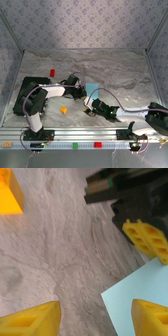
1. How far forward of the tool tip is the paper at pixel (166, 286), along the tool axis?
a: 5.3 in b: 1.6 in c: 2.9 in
b
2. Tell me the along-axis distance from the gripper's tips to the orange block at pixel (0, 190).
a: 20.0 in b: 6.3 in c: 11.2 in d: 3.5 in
d
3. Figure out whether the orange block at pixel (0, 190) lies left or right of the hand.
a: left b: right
a
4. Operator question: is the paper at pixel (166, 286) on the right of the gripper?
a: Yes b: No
a
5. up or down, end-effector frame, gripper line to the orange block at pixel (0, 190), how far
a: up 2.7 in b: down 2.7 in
a
